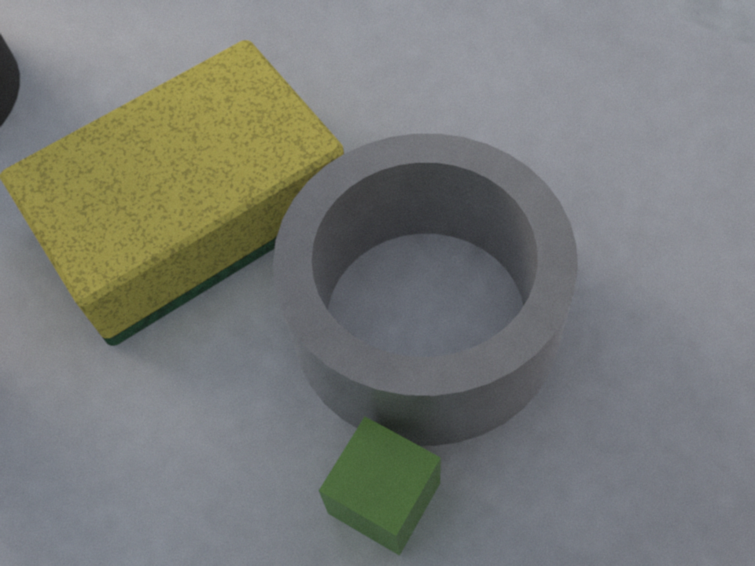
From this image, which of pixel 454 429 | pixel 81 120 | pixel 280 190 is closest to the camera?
pixel 454 429

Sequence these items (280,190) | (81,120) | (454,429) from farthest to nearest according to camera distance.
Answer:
(81,120)
(280,190)
(454,429)

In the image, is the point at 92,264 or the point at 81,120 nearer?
the point at 92,264

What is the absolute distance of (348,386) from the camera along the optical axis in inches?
11.34

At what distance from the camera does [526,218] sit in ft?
1.007

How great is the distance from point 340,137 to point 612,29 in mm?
136

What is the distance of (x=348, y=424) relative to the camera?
12.76 inches

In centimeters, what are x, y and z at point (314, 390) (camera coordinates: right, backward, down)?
(-2.3, -33.0, 4.0)

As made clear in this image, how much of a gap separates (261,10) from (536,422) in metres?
0.238

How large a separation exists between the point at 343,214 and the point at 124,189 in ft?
0.275

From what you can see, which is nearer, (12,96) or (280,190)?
(280,190)

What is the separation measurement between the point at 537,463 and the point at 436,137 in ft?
0.398

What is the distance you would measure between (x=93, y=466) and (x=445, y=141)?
173 millimetres

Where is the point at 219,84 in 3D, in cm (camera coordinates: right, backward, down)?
(-6.3, -35.8, -7.9)

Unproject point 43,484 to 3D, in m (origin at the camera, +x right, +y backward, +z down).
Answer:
(-0.119, -0.320, 0.072)

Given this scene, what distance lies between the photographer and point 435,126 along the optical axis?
0.388 m

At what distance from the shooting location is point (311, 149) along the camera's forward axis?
1.114 feet

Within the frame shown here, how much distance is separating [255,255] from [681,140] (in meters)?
0.184

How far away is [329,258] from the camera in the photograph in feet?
1.092

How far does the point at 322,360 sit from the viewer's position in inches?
11.20

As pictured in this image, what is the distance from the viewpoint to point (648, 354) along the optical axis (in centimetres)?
33.1

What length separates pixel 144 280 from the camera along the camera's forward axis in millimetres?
324
